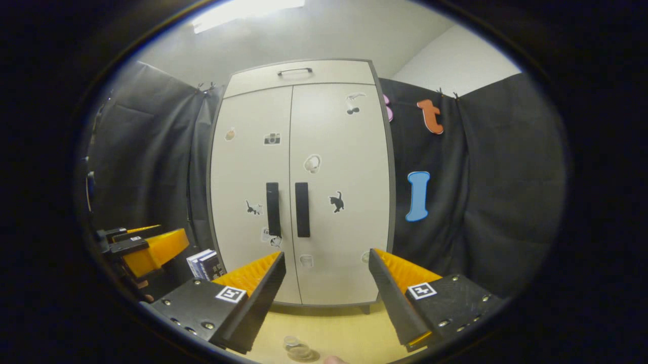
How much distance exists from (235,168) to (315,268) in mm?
392

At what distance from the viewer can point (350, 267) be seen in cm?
40.3

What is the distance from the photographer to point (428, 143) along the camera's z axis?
0.784 m

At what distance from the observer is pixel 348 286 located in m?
0.405

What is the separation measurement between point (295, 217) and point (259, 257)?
18.7cm

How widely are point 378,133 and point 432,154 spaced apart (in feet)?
2.040

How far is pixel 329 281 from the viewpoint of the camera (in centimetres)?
40.5

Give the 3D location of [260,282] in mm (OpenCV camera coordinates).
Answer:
(-44, 76, 86)

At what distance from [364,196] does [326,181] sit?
105 mm

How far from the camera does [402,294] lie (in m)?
0.067

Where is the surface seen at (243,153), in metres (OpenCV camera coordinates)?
(-0.226, -0.103, 0.403)

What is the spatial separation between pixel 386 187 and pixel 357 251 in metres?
0.208

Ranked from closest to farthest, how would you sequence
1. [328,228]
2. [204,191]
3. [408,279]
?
1. [408,279]
2. [328,228]
3. [204,191]

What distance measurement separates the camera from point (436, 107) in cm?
76.9

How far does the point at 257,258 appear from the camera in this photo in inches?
15.89

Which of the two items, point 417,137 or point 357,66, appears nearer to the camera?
point 357,66

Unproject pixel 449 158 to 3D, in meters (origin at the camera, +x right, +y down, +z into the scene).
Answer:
(0.776, -0.190, 0.771)

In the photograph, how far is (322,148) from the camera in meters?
0.404

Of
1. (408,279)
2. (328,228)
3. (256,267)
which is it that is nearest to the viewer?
(408,279)

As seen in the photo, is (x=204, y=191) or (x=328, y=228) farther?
(x=204, y=191)

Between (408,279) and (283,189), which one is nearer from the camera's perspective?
(408,279)

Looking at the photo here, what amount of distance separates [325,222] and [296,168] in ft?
0.566

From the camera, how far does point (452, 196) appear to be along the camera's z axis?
76.7cm
